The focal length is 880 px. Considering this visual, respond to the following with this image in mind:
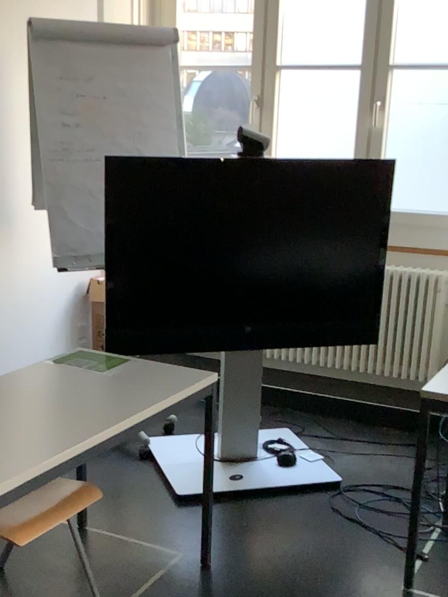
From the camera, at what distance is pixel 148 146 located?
166 inches

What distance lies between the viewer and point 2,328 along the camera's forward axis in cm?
426

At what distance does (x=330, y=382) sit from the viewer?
4836 mm

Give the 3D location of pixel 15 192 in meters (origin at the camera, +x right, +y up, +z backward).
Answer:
(-1.02, 0.52, -4.28)

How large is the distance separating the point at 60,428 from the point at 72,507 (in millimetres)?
224

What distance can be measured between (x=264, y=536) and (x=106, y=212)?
1512 millimetres

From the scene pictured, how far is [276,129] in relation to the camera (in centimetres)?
502

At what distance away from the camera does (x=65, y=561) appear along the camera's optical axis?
309 centimetres

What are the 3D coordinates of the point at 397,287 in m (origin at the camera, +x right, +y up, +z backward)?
(0.92, 0.06, -4.75)

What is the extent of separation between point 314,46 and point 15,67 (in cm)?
163

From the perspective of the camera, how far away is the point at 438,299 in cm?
476

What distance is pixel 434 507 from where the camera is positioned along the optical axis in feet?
12.1

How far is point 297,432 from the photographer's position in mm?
4500

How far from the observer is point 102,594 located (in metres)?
2.89

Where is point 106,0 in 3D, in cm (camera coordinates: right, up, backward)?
(-64, 160, -486)
